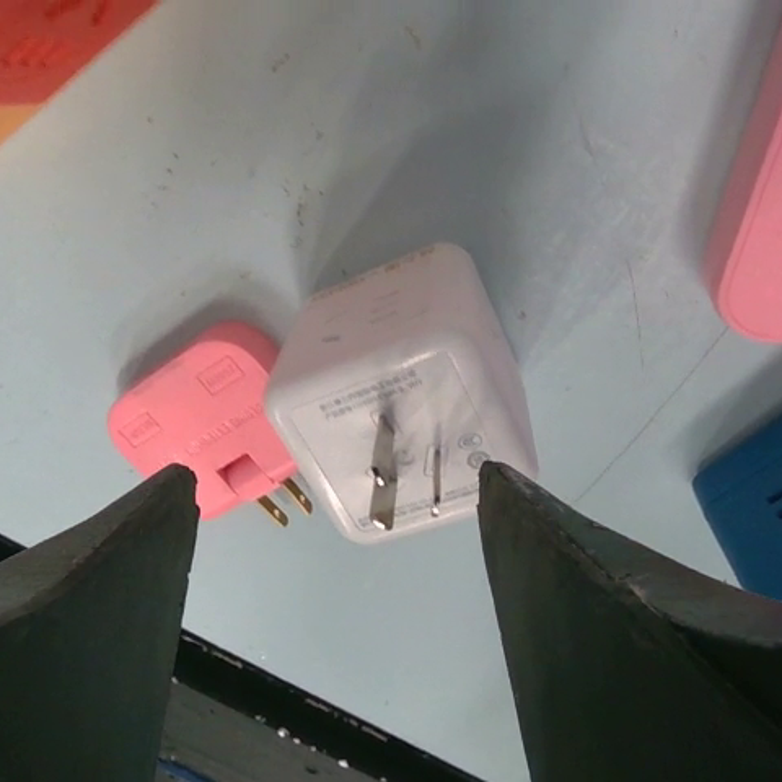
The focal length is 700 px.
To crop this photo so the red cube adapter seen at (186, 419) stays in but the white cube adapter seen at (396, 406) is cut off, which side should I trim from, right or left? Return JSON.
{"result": "right"}

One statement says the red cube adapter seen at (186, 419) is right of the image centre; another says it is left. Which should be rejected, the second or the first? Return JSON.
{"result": "the first"}

